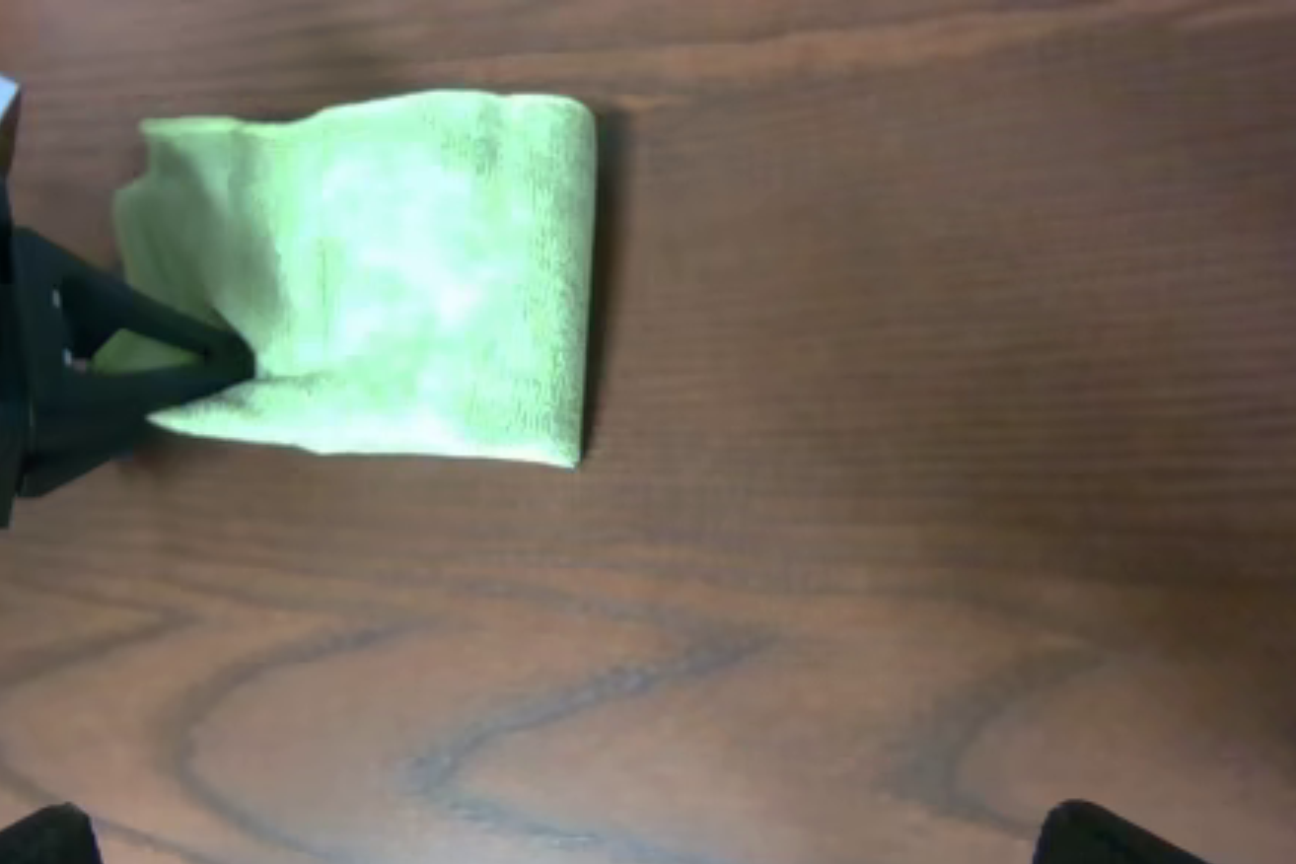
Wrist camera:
[request] From where this photo was taken, how far away is the cloth seen at (365, 232)? Tell me briefly.
[reply] About 315 millimetres.
[request] Check whether the width of the cloth seen at (365, 232) is under 170 millimetres. Answer yes or no.
[reply] Yes
